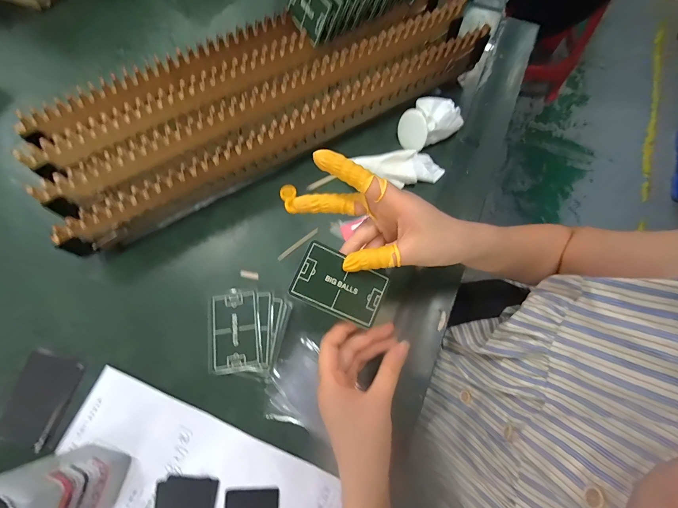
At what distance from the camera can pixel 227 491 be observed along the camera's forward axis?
1.007 feet

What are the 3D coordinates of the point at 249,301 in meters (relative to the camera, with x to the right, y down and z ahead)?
(-0.104, 0.056, 0.362)

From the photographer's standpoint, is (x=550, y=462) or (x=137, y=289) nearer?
(x=550, y=462)

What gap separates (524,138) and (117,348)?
1592mm

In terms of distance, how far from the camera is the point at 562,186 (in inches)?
49.74

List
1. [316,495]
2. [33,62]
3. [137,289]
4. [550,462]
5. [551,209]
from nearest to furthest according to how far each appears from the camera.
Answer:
[550,462]
[316,495]
[137,289]
[33,62]
[551,209]

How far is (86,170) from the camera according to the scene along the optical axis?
1.127 ft

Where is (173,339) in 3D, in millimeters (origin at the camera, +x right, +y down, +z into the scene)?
(-193, 100, 361)

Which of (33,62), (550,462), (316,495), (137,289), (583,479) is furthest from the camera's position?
(33,62)

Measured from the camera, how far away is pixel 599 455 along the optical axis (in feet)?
0.64

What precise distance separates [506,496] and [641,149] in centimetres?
164.7

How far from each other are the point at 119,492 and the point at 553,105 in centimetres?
177.0

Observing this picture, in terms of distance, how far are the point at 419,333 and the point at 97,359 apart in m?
0.37

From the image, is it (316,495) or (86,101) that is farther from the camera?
(86,101)

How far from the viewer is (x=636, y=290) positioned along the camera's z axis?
0.648ft

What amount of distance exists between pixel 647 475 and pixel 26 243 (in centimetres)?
61.2

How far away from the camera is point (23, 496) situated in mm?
222

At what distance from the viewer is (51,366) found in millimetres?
348

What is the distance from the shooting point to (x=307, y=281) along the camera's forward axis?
0.28m

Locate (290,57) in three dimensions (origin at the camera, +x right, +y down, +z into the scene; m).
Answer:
(-0.064, -0.262, 0.413)

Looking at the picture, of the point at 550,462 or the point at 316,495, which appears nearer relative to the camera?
the point at 550,462

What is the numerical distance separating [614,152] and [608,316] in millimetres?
1513

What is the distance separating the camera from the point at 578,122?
1312 millimetres
